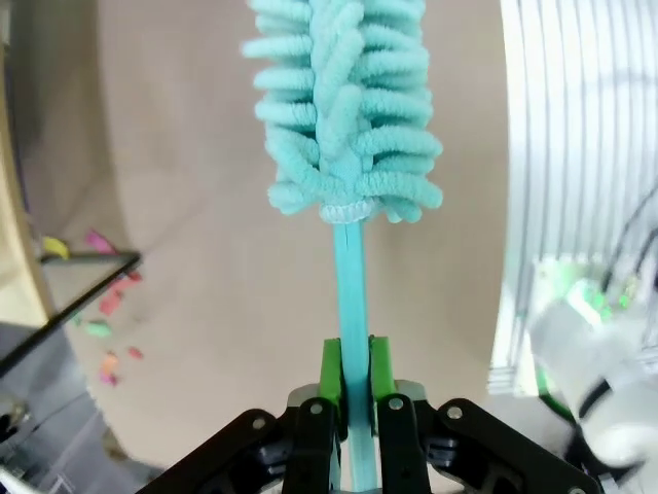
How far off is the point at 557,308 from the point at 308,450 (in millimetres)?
523

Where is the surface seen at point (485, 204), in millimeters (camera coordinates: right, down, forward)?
(146, -46, 332)

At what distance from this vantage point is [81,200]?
38.0 cm

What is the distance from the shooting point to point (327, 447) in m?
0.09

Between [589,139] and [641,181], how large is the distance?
12.2cm

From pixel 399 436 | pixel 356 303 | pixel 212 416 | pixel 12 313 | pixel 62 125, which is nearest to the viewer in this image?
pixel 399 436

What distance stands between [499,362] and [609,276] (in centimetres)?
22.7

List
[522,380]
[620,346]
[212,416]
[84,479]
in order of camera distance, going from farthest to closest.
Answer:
[84,479]
[522,380]
[212,416]
[620,346]

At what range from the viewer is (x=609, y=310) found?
1.361ft

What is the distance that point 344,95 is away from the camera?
0.09 m

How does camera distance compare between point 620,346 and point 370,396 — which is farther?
point 620,346

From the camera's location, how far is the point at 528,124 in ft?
1.39

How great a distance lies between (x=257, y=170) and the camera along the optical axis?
34.5cm

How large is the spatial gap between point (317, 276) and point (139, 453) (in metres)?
0.51

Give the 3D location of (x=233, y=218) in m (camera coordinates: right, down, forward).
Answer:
(-0.098, -0.035, 0.365)

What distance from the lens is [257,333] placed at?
412mm

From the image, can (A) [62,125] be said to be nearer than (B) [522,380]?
Yes

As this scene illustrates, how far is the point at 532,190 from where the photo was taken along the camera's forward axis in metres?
0.45

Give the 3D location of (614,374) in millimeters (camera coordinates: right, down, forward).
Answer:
(333, 142, 332)

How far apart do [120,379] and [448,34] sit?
60.2 cm

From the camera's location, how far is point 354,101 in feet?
0.30

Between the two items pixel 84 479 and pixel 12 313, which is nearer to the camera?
pixel 12 313

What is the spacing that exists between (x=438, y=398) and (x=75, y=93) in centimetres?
56.5
